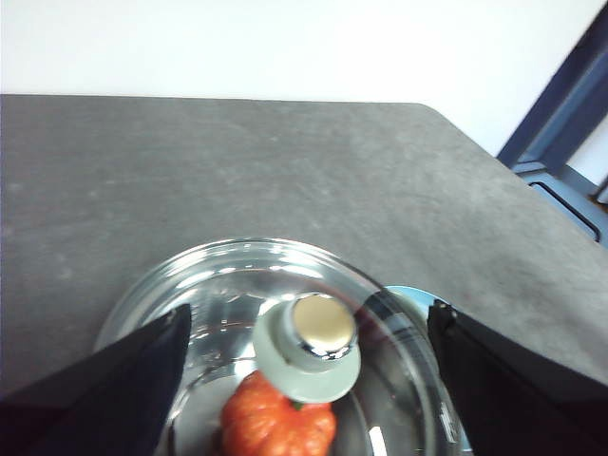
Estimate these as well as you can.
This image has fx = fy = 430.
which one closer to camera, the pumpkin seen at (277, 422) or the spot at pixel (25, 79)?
The pumpkin seen at (277, 422)
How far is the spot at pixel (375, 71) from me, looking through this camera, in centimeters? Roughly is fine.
99 centimeters
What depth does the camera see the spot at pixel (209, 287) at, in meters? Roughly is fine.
0.33 meters
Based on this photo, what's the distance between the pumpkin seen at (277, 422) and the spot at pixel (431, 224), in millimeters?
531 millimeters
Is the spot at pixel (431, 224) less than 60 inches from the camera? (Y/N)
Y
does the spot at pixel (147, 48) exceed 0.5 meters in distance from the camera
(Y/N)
Y
